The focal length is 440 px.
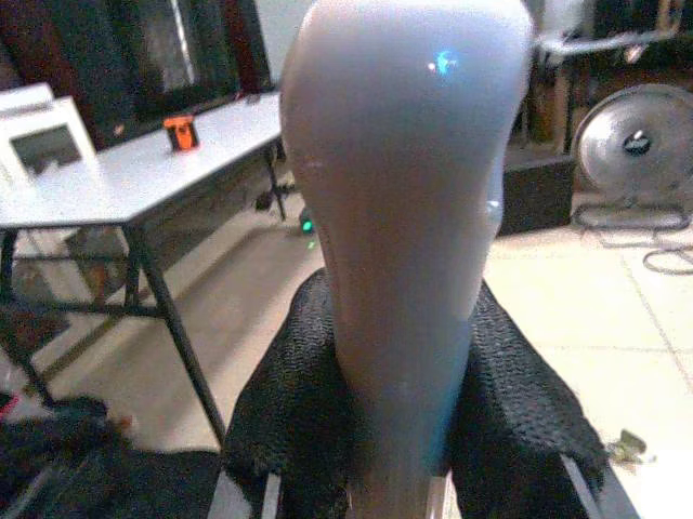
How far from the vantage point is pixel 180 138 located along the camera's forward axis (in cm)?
111.2

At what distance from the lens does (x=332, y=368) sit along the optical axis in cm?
6.5

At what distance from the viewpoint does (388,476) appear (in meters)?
0.07

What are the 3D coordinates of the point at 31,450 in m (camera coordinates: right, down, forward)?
(-0.609, 0.360, 0.845)

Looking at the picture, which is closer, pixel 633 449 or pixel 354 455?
pixel 354 455

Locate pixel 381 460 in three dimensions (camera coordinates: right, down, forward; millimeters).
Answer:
(5, 30, 67)

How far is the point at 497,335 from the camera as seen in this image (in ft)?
0.22

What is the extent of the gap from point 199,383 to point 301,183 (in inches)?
37.44

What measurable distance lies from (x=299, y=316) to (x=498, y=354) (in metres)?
0.03

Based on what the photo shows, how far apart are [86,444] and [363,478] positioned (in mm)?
1035

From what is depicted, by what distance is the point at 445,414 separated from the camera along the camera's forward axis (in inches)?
2.51

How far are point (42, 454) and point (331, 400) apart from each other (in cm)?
104.0

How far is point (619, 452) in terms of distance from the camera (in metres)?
0.88

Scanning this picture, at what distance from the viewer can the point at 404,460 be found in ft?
0.22

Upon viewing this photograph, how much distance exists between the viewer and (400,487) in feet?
0.22

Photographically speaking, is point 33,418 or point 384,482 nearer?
point 384,482

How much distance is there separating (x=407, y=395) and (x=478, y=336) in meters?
0.02

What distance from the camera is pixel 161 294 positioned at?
2.710ft

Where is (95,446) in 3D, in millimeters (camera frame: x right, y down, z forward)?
(-522, 378, 905)

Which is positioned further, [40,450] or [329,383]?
[40,450]

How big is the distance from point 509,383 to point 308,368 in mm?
28
